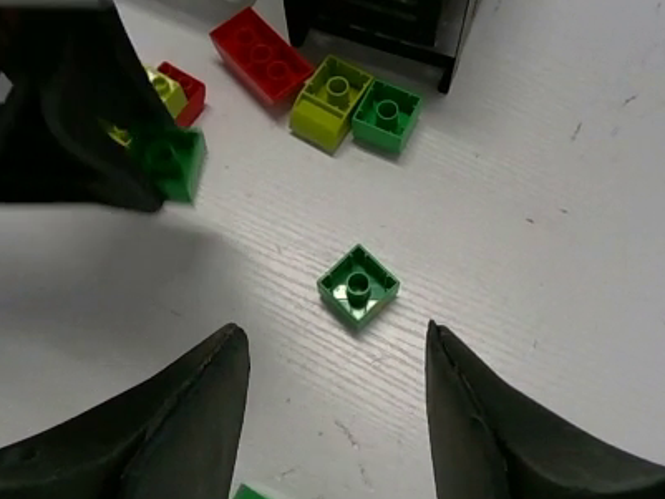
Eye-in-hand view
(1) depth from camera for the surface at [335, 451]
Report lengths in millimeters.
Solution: Around 335 mm.
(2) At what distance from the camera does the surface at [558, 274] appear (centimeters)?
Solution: Estimated at 36.5 cm.
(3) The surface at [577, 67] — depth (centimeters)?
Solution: Roughly 41.6 cm.
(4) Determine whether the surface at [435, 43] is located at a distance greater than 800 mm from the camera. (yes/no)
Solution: No
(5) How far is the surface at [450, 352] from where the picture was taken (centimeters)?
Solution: Looks like 12.4 cm.
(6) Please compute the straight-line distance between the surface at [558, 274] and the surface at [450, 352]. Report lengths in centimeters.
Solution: roughly 26.4 cm
